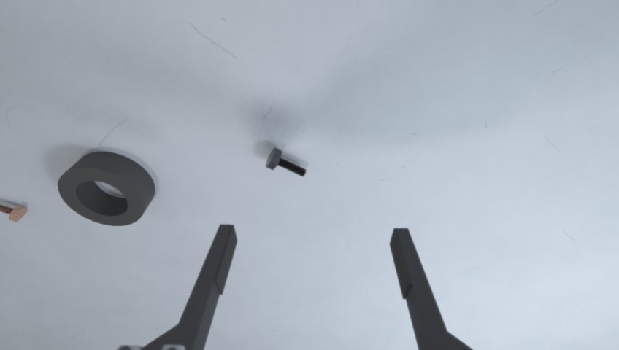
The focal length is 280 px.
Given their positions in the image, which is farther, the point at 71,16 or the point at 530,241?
the point at 530,241

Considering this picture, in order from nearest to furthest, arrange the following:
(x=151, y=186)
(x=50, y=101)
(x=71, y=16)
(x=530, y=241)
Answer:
(x=71, y=16) < (x=50, y=101) < (x=151, y=186) < (x=530, y=241)

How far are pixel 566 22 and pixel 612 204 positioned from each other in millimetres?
172

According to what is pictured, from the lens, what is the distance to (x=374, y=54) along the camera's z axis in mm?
155

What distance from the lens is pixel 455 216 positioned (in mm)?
233

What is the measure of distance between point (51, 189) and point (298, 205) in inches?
7.21

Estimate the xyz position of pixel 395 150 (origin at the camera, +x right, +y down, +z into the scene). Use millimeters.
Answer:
(59, -17, 193)

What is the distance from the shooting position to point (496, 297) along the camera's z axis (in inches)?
12.32

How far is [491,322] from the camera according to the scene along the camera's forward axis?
34.8cm

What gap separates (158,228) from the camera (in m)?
0.236

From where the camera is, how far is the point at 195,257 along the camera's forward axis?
10.22 inches

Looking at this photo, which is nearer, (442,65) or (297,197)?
(442,65)

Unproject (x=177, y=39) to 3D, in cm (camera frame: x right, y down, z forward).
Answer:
(-6.9, -7.2, 14.8)

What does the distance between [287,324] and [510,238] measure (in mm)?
256

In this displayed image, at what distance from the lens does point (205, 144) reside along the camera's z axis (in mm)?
188

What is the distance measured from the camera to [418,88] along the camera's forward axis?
6.58 inches

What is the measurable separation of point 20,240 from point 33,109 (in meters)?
0.144

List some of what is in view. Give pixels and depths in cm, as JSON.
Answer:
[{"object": "bolt", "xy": [283, 162], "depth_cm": 18.7}]
